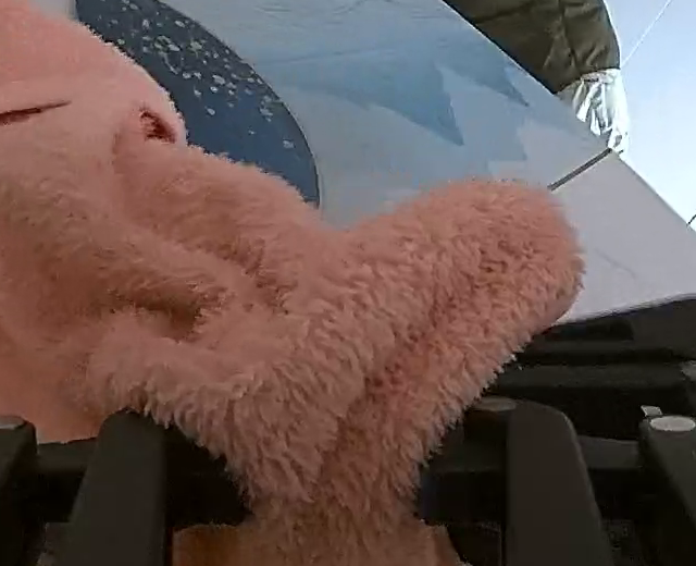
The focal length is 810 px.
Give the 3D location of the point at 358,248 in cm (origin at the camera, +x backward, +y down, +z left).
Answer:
(-11.6, -0.5, -0.1)

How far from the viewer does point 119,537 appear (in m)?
0.075

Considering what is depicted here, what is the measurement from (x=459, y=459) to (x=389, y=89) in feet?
1.352

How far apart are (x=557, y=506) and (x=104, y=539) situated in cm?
4.6

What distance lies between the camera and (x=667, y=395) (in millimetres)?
185

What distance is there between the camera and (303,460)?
4.07 inches

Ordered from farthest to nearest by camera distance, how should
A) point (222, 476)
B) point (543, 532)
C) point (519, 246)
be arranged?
point (519, 246), point (222, 476), point (543, 532)

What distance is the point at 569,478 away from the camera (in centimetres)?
8.7

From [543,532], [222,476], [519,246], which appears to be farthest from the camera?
[519,246]

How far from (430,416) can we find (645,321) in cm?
12.5

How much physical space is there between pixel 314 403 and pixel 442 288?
26mm

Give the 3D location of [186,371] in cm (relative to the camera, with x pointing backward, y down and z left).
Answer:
(-10.4, 1.2, 2.1)

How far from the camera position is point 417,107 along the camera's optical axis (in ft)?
1.629

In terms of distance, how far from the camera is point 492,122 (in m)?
0.543

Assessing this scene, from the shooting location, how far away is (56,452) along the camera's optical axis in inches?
3.92

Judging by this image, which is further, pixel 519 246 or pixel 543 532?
pixel 519 246

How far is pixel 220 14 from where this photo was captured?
45.1 cm

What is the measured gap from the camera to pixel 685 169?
2037mm

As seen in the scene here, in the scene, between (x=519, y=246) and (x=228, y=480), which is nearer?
(x=228, y=480)

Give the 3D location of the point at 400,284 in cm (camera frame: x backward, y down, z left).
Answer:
(-11.1, 0.0, -0.7)

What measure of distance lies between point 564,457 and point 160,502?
0.152ft

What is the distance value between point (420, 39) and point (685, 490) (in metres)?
0.545
